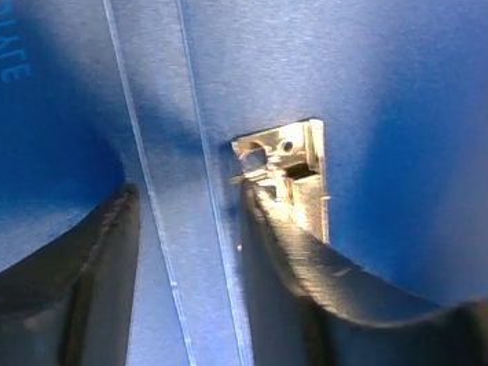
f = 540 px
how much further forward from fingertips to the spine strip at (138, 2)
approx. 2.6 centimeters
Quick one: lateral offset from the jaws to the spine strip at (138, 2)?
left: 1.2 centimeters
